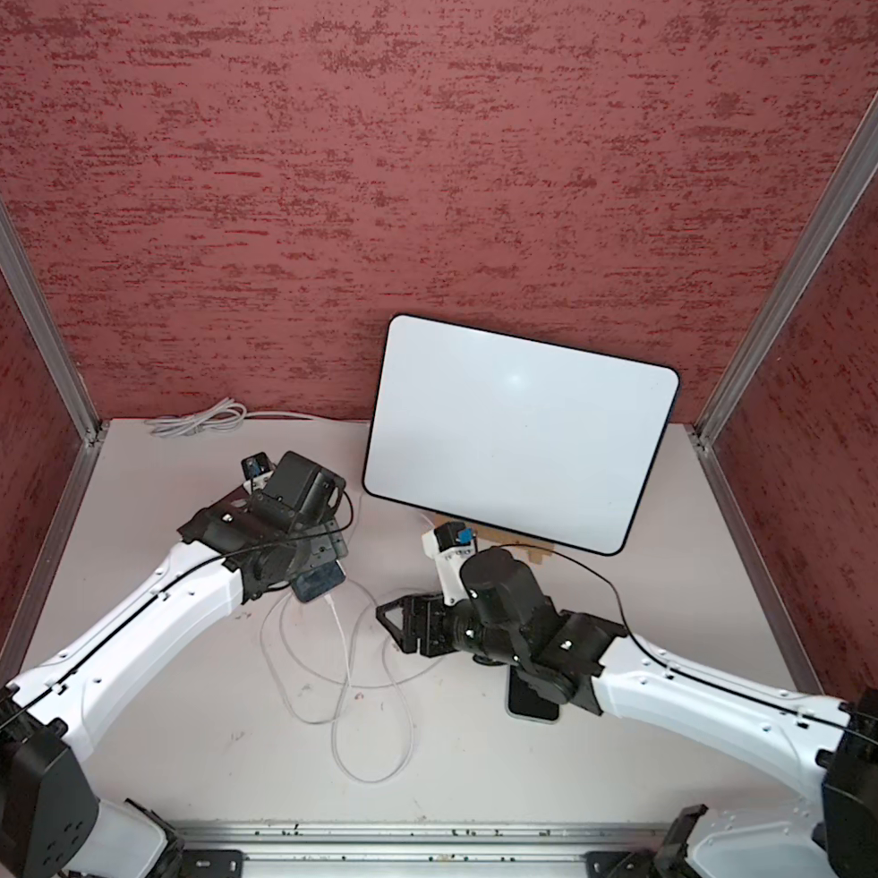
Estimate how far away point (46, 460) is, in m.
1.123
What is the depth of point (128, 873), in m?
0.609
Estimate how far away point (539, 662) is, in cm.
60.2
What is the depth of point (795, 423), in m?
1.027
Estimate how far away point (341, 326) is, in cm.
109.7
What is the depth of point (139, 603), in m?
0.496
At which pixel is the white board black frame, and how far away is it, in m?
(532, 438), 0.918 m
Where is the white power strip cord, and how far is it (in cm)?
(226, 410), 122.0 cm
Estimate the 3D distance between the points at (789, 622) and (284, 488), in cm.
88.5
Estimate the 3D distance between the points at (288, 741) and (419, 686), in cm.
19.4
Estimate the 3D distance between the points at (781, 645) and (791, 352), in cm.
46.5
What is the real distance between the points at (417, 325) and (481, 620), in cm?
48.2
